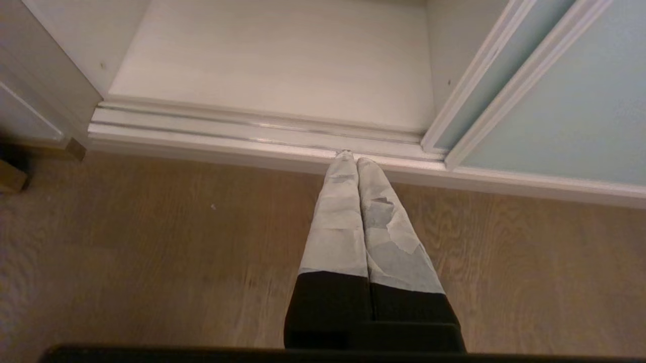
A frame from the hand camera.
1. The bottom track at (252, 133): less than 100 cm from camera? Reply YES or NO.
YES.
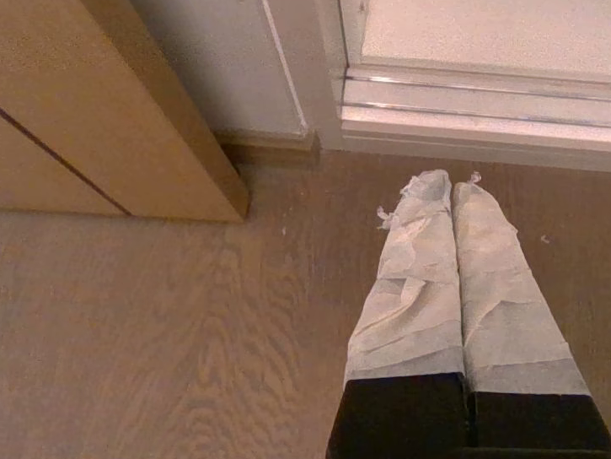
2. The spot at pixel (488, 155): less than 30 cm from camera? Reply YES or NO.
NO.
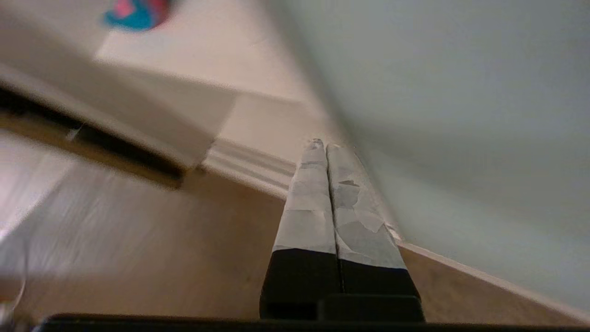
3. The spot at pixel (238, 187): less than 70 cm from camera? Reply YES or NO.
NO.
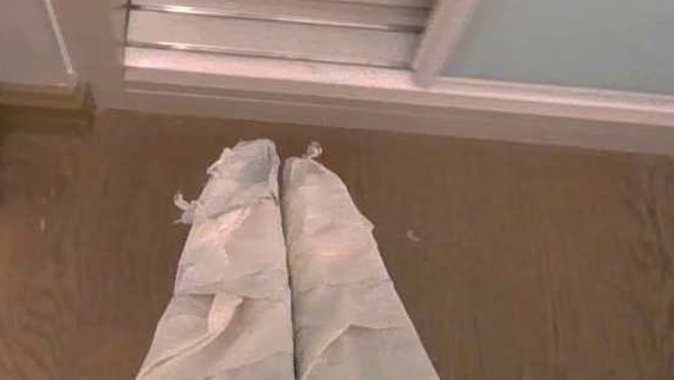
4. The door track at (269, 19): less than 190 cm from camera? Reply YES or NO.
YES.
